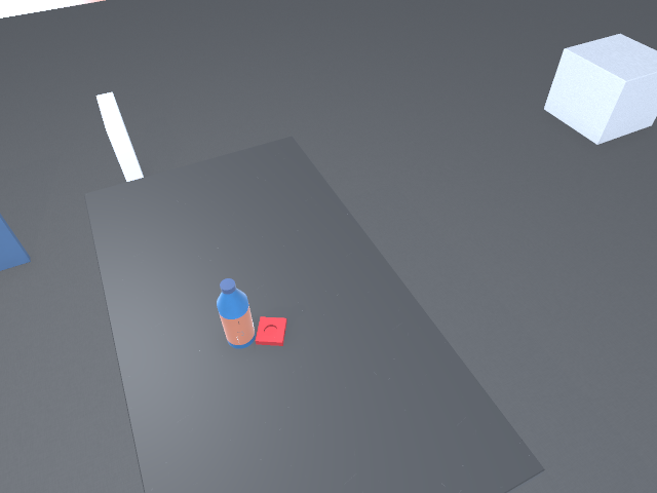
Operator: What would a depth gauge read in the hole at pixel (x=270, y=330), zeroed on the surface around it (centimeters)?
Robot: 0.7 centimetres
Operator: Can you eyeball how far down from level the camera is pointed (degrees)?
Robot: 46°
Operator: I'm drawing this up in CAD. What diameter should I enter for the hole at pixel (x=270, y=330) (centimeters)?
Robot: 3.0 centimetres
